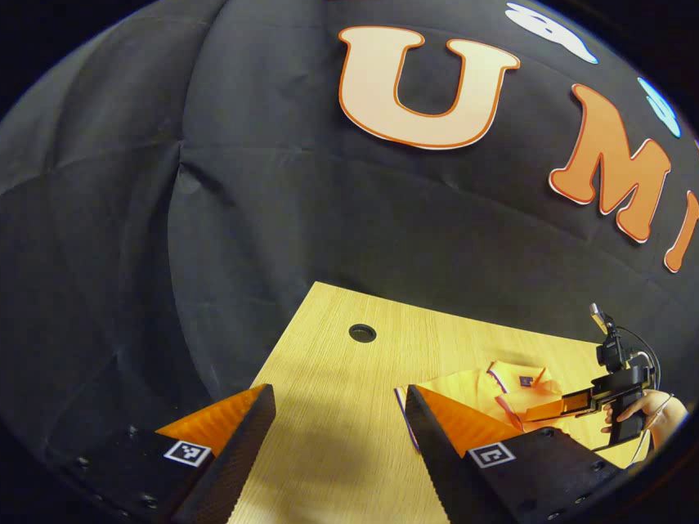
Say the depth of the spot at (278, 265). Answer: about 57.2 centimeters
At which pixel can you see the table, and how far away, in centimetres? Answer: (341, 468), 24.2 centimeters
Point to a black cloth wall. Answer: (226, 223)
